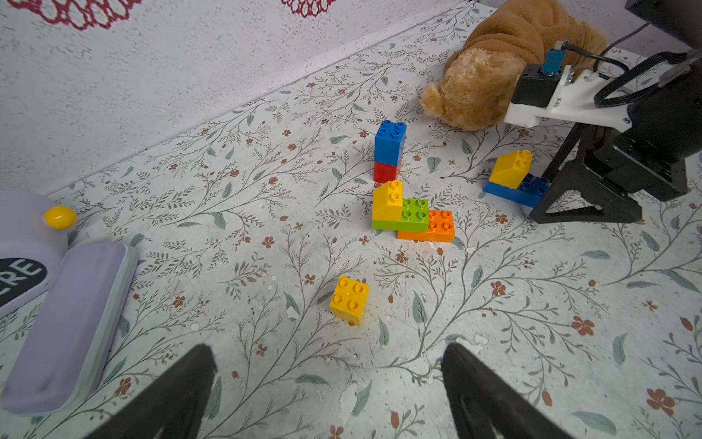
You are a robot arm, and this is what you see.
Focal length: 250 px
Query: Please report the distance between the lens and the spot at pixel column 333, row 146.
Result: 414 millimeters
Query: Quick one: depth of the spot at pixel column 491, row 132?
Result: 380 millimeters
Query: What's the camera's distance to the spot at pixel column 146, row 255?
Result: 346 millimeters
